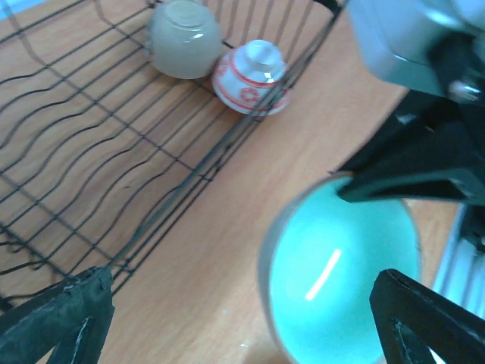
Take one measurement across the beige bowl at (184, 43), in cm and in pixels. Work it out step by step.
True span ≈ 10.0 cm
Edge pixels: (148, 39), (221, 39)
Span in the image = 221 − 148 = 73 px
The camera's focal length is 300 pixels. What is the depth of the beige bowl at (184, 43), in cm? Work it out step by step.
Distance = focal length × true span / span in the image = 300 × 10.0 / 73 = 41.1 cm
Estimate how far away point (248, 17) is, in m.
0.540
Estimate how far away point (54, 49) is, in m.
0.418
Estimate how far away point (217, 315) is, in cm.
31.8
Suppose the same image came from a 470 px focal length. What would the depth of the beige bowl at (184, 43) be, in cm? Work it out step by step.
Distance = focal length × true span / span in the image = 470 × 10.0 / 73 = 64.4 cm
